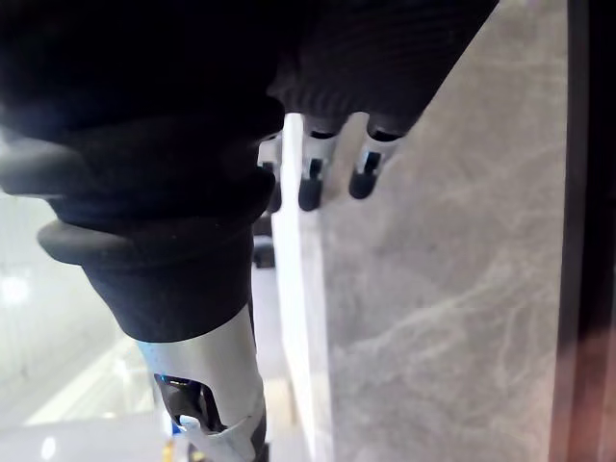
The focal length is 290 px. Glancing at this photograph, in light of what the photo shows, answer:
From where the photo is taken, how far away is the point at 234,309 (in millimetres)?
67

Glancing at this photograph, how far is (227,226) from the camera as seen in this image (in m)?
0.06

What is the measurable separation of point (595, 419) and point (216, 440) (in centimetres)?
29.3

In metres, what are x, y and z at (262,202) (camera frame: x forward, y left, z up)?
(0.062, 0.008, 0.009)

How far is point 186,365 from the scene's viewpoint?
0.219 ft

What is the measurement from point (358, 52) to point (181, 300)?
6.5cm

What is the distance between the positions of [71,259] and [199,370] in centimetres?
3.5

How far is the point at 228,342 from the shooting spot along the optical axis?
0.226 ft

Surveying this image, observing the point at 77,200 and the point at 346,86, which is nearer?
the point at 77,200

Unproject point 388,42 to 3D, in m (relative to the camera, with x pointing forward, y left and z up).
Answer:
(0.061, -0.019, 0.042)

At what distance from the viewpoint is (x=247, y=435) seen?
0.08 meters

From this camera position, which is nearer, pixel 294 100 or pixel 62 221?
pixel 62 221

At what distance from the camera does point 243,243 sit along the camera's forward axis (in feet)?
0.21

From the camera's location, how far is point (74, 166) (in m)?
0.04

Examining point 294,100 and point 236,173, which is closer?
point 236,173

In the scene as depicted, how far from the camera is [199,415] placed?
0.240 feet

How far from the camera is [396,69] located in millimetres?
68

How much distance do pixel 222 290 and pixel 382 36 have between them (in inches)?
2.46

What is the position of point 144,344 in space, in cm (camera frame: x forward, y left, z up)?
(6.6, 3.5, -2.3)

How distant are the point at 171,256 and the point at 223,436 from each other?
5.4 cm
